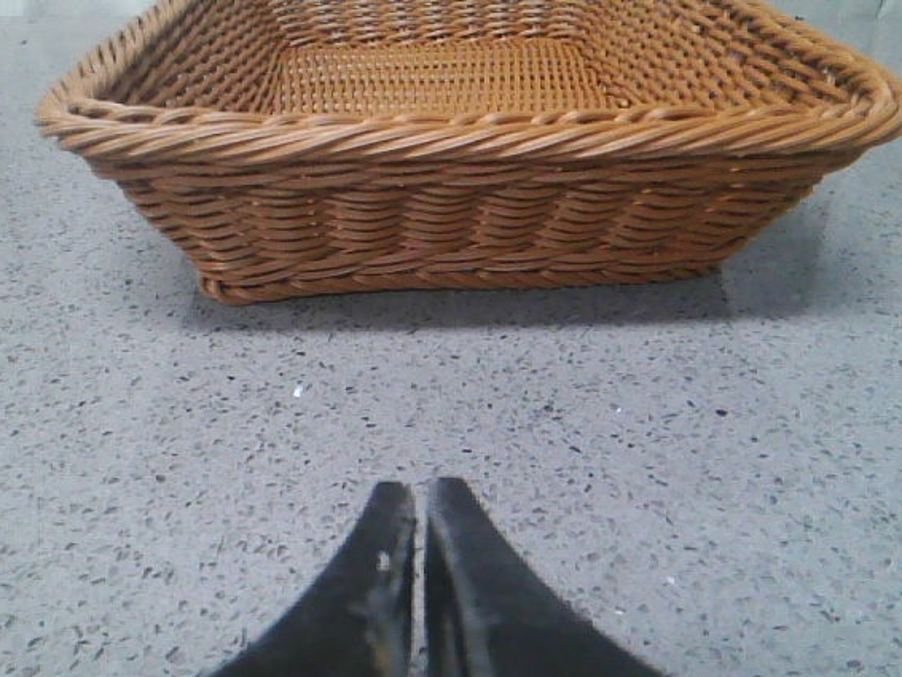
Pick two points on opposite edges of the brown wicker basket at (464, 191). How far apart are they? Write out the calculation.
True span ≈ 20.5 cm
Edges: (70, 152), (866, 152)
Span in pixels = 866 − 70 = 796 px
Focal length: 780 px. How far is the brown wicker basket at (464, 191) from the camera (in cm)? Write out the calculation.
Depth = focal length × true span ÷ span in pixels = 780 × 20.5 ÷ 796 = 20.1 cm
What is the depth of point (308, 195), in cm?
21.4
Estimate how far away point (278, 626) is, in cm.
7.3
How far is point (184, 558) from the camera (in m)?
0.170
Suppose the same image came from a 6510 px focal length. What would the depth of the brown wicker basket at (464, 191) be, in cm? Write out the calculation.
Depth = focal length × true span ÷ span in pixels = 6510 × 20.5 ÷ 796 = 167.7 cm
